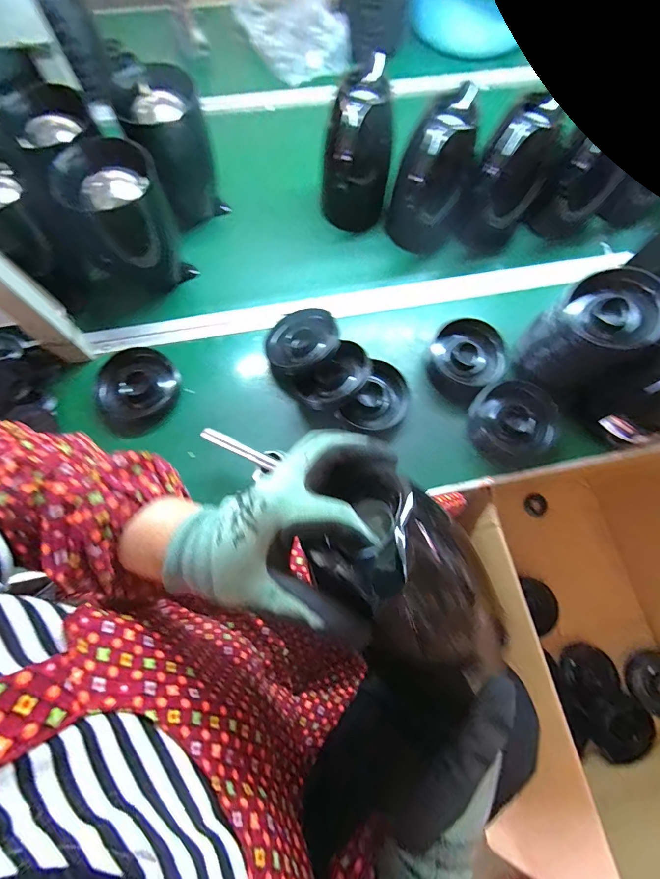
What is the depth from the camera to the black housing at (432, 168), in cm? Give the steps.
Edges: (467, 81), (409, 252)
True span across the line of sight: about 30.4 cm
Span in the image = sqrt((467 - 409)^2 + (252 - 81)^2) = 181 px
Focal length: about 370 px
Depth = focal length * true span / span in the image = 370 * 30.4 / 181 = 62.1 cm
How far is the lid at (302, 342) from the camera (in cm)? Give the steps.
Edges: (265, 342), (340, 342)
True span across the line of sight: about 12.0 cm
Span in the image = 340 - 265 = 75 px
Depth = focal length * true span / span in the image = 370 * 12.0 / 75 = 59.2 cm
